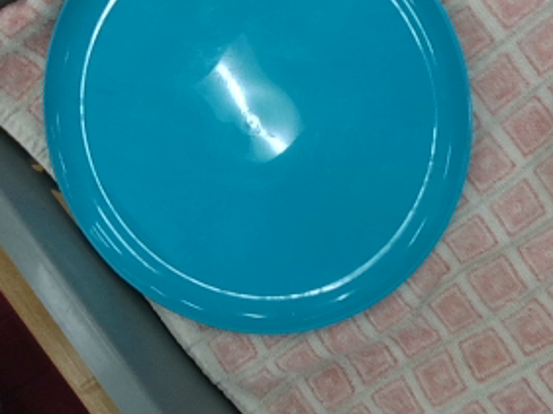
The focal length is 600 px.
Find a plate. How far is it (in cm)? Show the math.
Location: (257, 110)
Opposite edges: (50, 141), (469, 141)
Apparent size = 469 - 50 = 419 px
Physical size ~ 17.6 cm
Distance = focal length * physical size / apparent size = 600 * 17.6 / 419 = 25.2 cm
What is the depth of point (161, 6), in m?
0.246
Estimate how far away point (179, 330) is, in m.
0.269
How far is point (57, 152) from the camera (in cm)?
25.9
